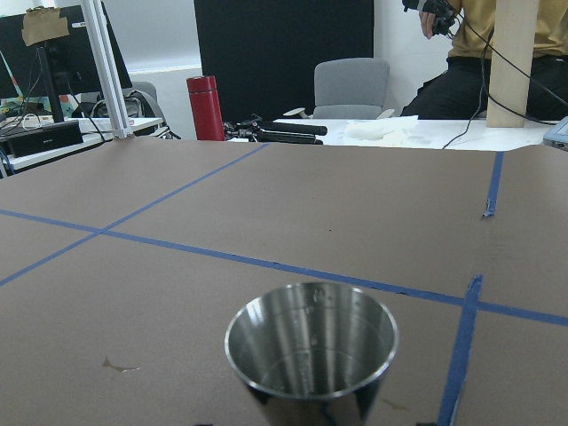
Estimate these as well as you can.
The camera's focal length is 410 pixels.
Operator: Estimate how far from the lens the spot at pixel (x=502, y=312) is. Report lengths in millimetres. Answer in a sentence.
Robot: The depth of the spot at pixel (x=502, y=312) is 289 mm.
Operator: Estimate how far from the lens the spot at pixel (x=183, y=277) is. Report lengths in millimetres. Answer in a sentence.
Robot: The depth of the spot at pixel (x=183, y=277) is 377 mm.
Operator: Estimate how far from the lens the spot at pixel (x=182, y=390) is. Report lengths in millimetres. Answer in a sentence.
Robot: The depth of the spot at pixel (x=182, y=390) is 253 mm.
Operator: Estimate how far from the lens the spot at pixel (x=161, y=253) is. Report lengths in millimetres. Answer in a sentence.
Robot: The depth of the spot at pixel (x=161, y=253) is 423 mm.
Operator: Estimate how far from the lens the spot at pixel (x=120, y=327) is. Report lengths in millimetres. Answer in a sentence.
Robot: The depth of the spot at pixel (x=120, y=327) is 318 mm.
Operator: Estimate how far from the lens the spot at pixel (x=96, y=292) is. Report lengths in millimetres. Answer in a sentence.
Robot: The depth of the spot at pixel (x=96, y=292) is 368 mm.
